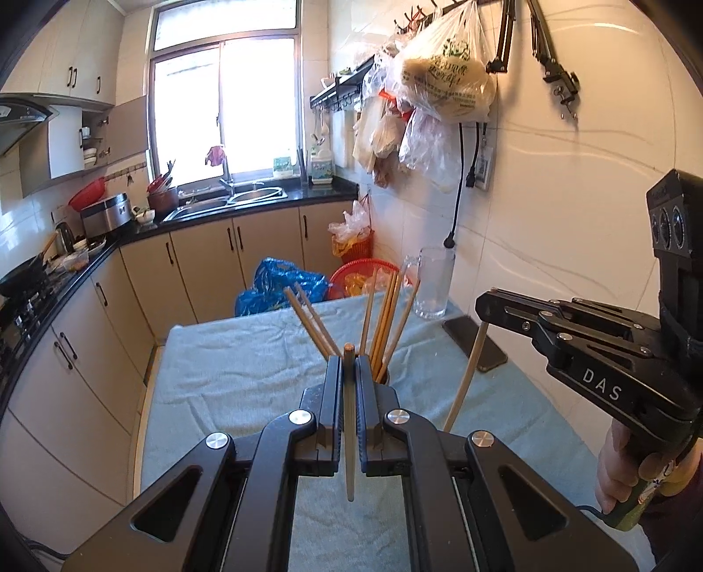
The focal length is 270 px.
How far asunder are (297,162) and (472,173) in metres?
1.431

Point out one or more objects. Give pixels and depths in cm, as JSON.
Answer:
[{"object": "wrinkled teal cloth", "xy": [246, 365], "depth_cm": 48.2}]

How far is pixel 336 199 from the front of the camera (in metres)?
1.447

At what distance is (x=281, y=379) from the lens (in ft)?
1.507

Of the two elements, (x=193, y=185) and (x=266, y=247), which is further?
(x=193, y=185)

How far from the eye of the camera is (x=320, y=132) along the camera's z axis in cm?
157.1

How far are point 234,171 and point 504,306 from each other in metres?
2.022

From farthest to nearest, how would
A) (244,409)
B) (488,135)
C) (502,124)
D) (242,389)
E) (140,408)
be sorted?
1. (140,408)
2. (488,135)
3. (502,124)
4. (242,389)
5. (244,409)

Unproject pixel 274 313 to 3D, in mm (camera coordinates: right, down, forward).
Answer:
(-178, 47, 627)

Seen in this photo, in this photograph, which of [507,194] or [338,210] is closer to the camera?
[507,194]

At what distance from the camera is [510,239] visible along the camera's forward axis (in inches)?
22.70

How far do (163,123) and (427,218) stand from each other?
6.337ft

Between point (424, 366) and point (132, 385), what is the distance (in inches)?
56.82

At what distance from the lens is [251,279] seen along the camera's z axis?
1.501m

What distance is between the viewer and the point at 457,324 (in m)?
0.579

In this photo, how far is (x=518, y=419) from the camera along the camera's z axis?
1.189 feet

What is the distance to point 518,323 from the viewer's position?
131 millimetres

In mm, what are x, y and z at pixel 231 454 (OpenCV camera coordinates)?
(-33, 44, 60)
